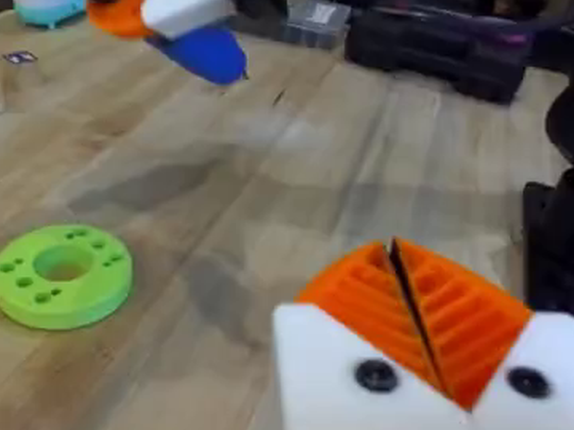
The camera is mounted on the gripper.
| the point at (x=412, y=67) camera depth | 80 cm |
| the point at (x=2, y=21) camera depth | 76 cm |
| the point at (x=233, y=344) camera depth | 37 cm |
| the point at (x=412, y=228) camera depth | 51 cm |
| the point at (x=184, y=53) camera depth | 38 cm |
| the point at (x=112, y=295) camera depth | 36 cm |
